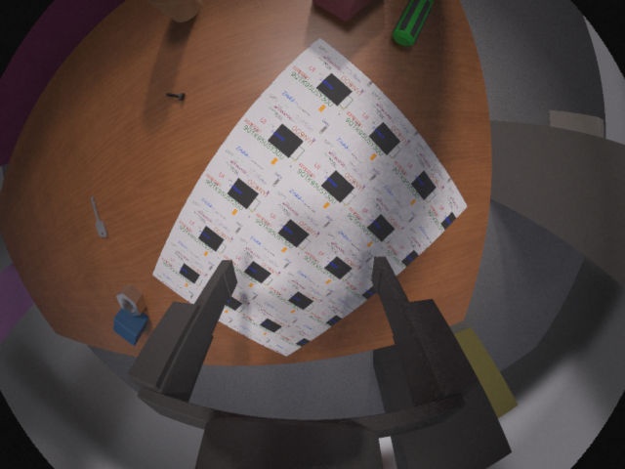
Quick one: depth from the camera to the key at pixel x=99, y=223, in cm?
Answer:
Its depth is about 17.4 cm.
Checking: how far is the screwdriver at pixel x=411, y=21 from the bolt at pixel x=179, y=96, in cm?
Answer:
Around 19.5 cm, point to point.
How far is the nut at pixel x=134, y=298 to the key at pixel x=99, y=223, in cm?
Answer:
I get 10.7 cm.
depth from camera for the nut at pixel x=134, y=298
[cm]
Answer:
It's roughly 20.8 cm from the lens.
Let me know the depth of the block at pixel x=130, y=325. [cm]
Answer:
Its depth is about 20.7 cm.
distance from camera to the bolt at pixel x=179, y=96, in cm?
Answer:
12.8 cm or so.
